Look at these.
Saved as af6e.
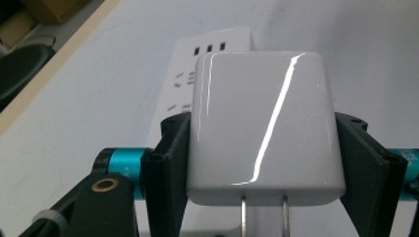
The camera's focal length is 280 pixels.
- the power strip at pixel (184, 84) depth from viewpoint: 273 millimeters
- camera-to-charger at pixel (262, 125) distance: 94 millimeters
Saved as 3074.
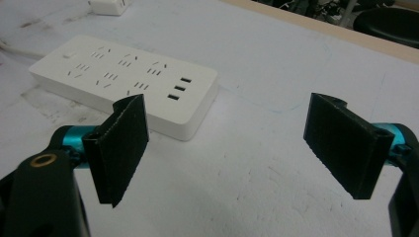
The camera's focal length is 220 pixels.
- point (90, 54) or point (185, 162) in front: Point (185, 162)
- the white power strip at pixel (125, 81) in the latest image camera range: 237 millimeters
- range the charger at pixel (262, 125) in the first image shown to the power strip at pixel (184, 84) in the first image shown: 187 millimeters
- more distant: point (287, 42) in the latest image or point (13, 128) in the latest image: Point (287, 42) in the latest image
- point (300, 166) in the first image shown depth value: 86 millimeters
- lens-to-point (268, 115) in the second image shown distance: 242 millimeters
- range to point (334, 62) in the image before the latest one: 267 millimeters
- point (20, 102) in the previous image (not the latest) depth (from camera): 433 millimeters
